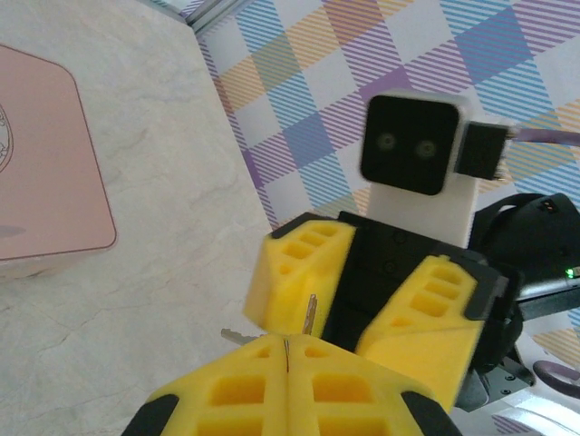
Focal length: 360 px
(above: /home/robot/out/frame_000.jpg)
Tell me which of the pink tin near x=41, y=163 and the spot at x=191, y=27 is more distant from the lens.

spot at x=191, y=27

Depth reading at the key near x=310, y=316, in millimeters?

138

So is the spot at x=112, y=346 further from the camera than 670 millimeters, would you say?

No

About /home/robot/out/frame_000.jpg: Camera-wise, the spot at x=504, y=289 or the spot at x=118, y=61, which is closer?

spot at x=504, y=289

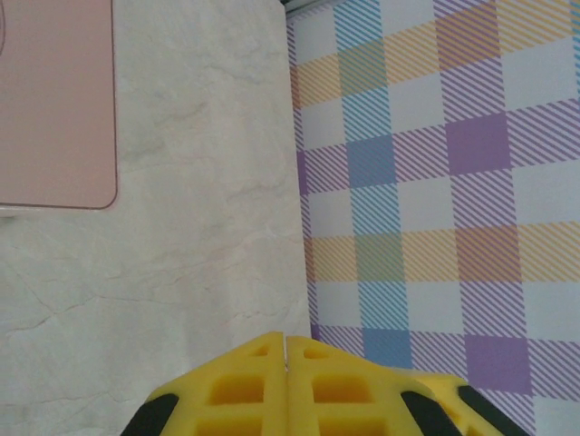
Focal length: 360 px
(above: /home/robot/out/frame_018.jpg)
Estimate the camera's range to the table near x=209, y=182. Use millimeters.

450

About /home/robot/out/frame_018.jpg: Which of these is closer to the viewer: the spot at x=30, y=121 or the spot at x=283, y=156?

spot at x=30, y=121

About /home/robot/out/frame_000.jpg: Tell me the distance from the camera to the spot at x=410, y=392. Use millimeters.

62

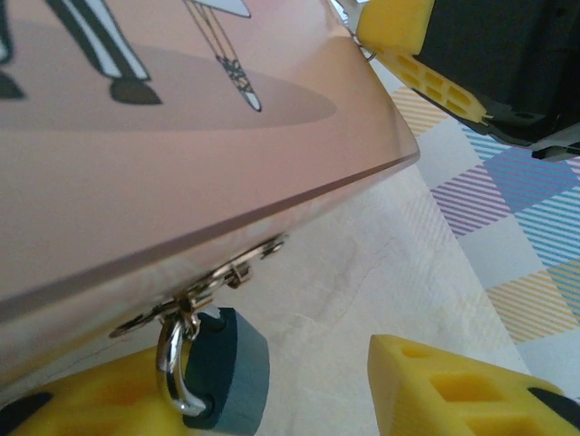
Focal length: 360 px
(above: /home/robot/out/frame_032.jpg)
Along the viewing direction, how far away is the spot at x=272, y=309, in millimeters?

165

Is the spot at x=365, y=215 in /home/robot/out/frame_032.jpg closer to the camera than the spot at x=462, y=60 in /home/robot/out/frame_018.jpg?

Yes

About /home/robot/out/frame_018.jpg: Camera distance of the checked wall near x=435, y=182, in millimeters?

607

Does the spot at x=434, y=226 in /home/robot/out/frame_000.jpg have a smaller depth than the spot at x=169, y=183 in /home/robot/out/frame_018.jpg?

Yes

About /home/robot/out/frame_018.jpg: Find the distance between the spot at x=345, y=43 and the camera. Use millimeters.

679

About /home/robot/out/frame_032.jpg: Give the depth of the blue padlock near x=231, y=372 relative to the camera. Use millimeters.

75

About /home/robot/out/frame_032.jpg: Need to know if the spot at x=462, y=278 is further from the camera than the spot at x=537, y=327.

No

